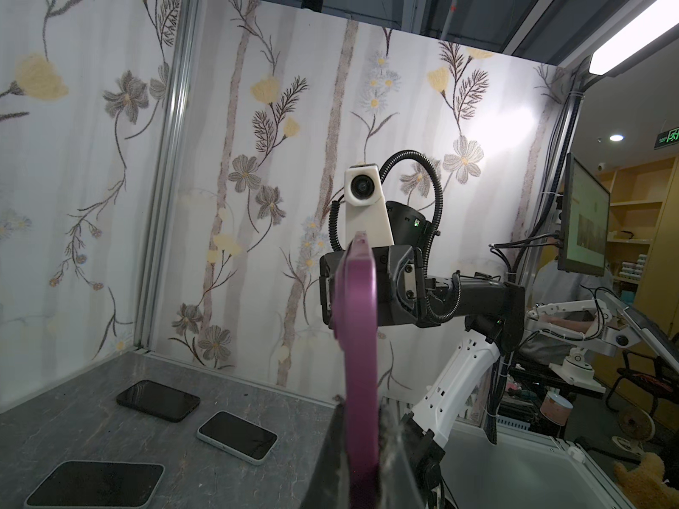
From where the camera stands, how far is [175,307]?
2.954 feet

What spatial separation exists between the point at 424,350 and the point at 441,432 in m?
0.343

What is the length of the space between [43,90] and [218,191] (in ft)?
1.178

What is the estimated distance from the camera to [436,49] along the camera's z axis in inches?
28.92

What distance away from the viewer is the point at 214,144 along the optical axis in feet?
2.764

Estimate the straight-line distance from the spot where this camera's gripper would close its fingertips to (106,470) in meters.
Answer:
0.611

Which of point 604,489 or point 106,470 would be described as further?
point 604,489

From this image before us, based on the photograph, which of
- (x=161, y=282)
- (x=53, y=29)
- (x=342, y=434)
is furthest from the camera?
(x=161, y=282)

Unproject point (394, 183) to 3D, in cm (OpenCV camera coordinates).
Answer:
(15.8, -18.5, 78.4)

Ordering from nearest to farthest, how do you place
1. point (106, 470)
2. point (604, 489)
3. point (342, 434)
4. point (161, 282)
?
point (342, 434) < point (106, 470) < point (604, 489) < point (161, 282)

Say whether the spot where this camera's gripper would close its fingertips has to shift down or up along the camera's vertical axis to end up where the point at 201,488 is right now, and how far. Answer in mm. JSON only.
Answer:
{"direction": "down", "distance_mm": 310}

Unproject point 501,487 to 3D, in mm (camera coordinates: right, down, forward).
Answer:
(353, 472, 592)

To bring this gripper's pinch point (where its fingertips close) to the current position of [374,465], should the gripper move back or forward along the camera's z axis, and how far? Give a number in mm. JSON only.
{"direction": "back", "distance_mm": 29}

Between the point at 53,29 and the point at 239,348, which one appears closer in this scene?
the point at 53,29

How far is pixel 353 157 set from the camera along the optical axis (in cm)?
79.0

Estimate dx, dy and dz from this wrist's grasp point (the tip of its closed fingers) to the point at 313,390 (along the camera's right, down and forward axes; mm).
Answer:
(-80, 327, 765)

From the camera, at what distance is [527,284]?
2.359 ft

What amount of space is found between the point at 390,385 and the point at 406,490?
837 millimetres

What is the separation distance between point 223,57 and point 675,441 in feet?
6.648

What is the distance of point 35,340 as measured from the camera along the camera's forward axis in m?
0.656

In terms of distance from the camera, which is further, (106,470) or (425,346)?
(425,346)

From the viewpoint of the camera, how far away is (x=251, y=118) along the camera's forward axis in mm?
821

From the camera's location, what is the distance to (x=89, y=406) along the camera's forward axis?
62.2 centimetres

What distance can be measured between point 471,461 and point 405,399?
0.218 meters

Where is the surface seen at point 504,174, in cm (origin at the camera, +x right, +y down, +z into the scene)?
(45.2, -20.5, 73.6)

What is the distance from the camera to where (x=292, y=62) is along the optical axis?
0.792 metres

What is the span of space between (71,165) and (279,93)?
0.488 meters
